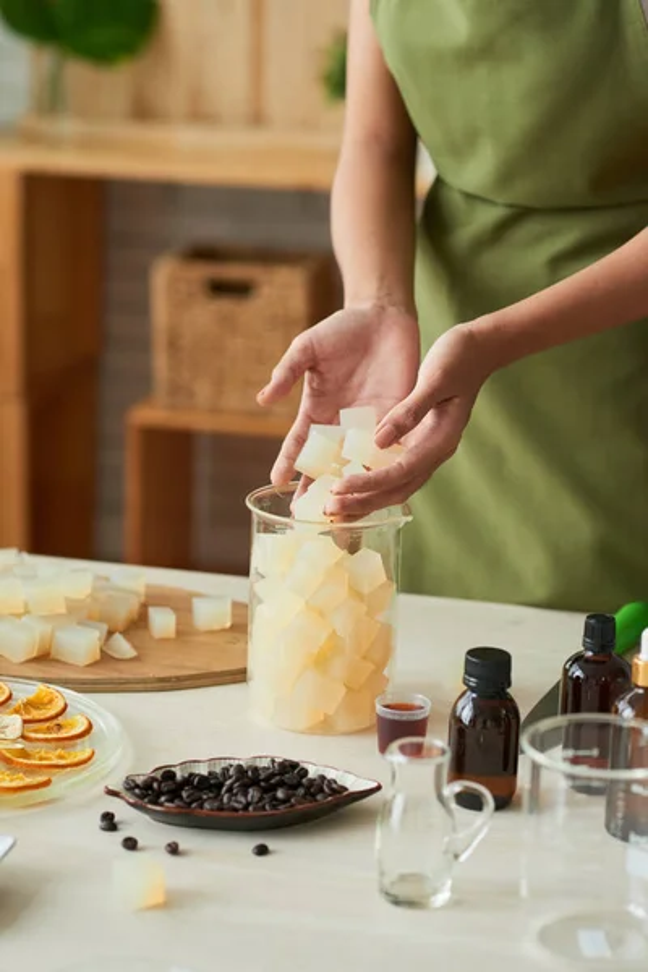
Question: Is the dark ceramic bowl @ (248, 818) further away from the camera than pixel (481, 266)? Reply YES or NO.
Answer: NO

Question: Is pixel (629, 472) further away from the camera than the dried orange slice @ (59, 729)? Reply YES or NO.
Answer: YES

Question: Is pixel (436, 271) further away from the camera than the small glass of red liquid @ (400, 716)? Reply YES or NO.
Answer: YES

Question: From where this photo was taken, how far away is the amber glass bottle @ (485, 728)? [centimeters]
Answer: It's 154.9cm away.

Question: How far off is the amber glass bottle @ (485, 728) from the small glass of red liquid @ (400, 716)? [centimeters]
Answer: Just about 5.9cm.

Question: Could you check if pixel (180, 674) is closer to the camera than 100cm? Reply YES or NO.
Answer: NO

